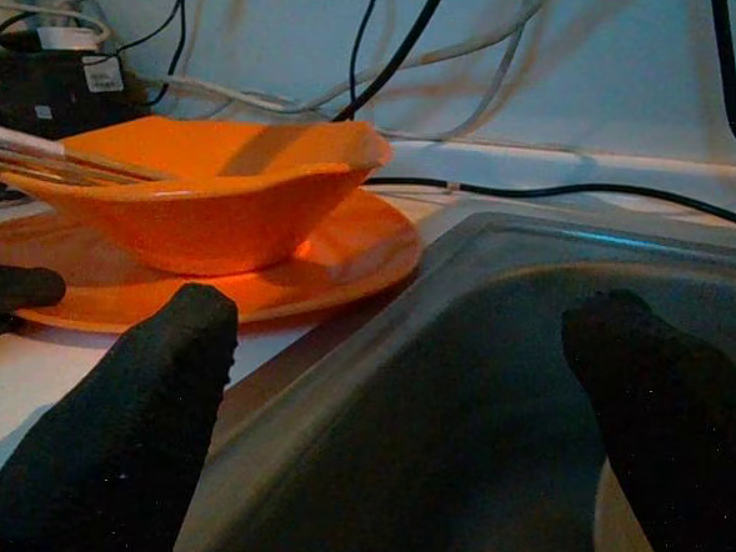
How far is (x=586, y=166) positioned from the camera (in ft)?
1.175

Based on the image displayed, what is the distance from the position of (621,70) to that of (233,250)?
0.281 metres

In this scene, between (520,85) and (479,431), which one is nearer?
(479,431)

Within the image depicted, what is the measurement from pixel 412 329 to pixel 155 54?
48.4cm

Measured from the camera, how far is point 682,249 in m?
0.279

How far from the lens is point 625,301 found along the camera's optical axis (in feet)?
0.314

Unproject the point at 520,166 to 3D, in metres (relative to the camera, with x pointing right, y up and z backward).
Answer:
(0.116, 0.083, -0.379)

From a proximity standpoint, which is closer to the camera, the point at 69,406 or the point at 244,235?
the point at 69,406

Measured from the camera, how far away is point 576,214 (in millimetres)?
343

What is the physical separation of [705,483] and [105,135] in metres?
0.328

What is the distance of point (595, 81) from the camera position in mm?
341

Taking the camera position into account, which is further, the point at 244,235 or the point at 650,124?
the point at 650,124

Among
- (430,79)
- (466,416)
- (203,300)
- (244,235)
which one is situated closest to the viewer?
(203,300)

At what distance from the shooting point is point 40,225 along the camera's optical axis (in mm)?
283

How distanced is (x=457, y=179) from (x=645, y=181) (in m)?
0.132

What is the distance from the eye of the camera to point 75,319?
200 mm

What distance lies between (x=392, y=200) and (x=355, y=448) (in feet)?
0.771

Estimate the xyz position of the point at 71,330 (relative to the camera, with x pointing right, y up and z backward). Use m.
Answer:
(-0.120, -0.022, -0.205)

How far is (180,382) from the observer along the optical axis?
73 mm

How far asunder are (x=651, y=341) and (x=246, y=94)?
1.567 ft

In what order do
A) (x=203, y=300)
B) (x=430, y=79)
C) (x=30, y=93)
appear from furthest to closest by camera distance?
1. (x=30, y=93)
2. (x=430, y=79)
3. (x=203, y=300)

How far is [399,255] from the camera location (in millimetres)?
262

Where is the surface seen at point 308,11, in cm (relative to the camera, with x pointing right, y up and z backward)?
(-5.1, 22.7, -42.9)
